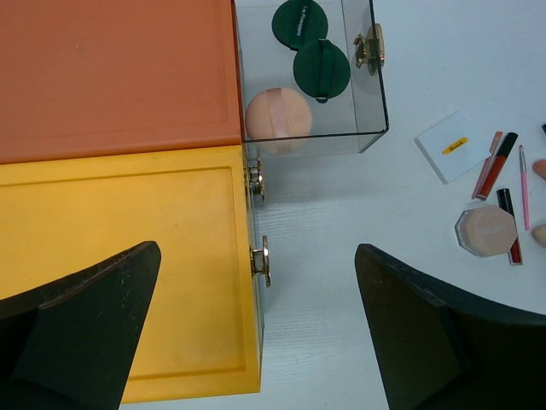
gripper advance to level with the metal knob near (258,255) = 0.051 m
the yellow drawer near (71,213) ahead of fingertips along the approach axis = 0.059 m
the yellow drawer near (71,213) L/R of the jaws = left
